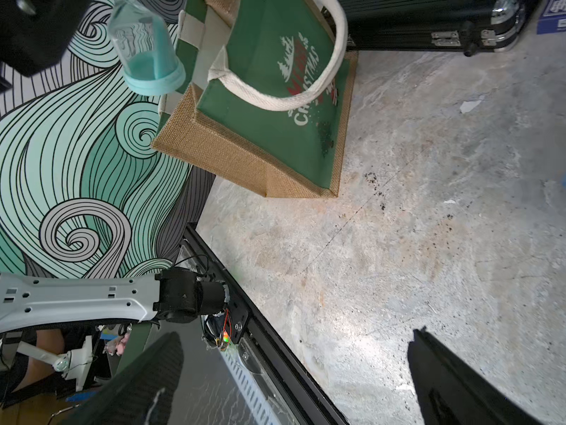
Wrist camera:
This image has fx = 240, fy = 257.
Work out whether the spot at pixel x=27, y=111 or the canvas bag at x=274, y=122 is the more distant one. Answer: The spot at pixel x=27, y=111.
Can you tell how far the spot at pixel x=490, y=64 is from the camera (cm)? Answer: ~27.9 cm.
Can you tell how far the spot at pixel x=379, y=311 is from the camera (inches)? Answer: ~12.1 in.
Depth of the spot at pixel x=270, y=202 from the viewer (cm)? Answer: ~50.4 cm.
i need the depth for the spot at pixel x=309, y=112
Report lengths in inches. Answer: ~13.5 in.
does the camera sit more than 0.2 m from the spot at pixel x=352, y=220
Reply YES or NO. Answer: YES.
